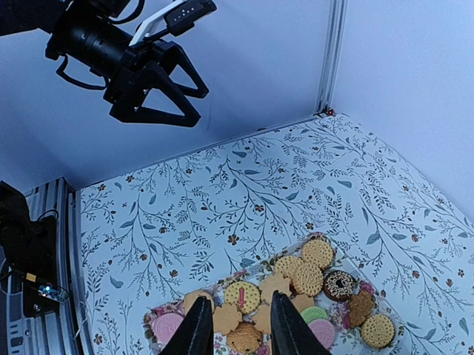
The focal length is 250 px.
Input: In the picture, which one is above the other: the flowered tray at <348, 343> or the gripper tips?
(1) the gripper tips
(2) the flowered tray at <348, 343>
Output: (1)
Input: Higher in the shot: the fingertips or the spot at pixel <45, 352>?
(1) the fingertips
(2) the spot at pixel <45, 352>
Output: (1)
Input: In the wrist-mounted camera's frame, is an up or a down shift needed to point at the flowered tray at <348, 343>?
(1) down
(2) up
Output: (1)
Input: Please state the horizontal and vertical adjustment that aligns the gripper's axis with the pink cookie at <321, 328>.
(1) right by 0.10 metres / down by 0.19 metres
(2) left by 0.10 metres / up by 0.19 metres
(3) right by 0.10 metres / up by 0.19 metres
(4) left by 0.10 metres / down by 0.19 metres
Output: (1)
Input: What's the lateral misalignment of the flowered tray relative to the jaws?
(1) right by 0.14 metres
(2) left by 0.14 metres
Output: (1)
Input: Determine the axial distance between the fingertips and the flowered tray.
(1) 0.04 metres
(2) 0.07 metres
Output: (2)
